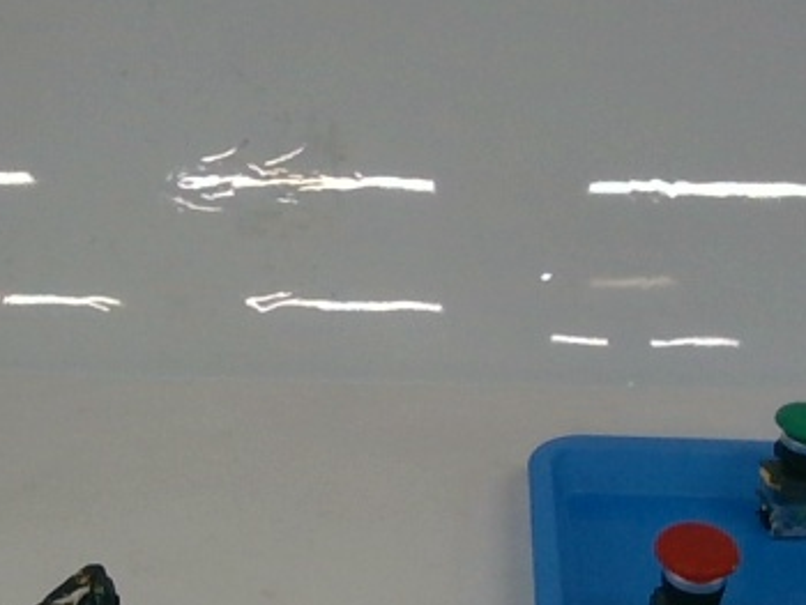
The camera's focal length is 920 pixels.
The estimated width of the round red-capped push button is 3.8cm.
From the viewpoint of this photo, the round red-capped push button is 42.7cm away.
